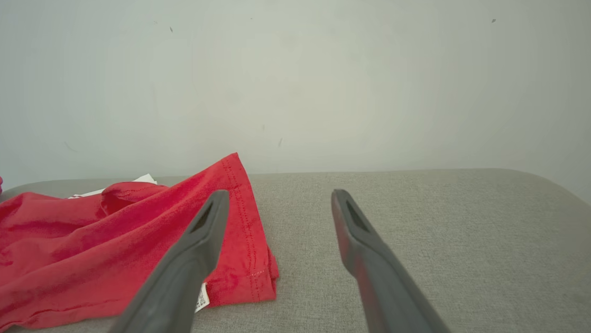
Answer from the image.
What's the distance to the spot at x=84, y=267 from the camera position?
21.4 cm
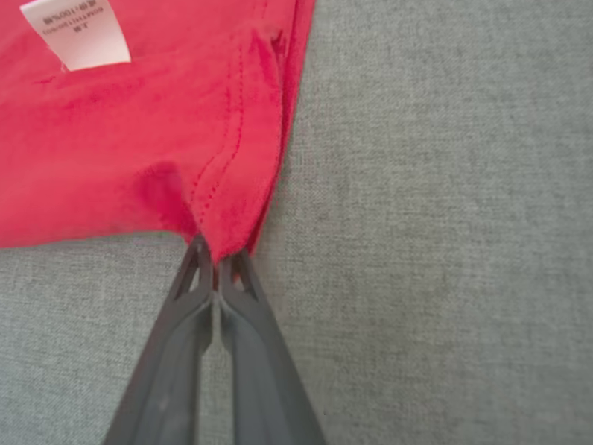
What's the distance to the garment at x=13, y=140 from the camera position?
12.8 cm
